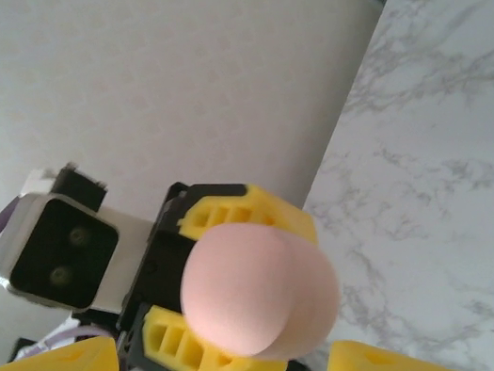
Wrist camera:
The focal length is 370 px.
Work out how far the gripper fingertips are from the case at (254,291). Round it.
~0.02 meters
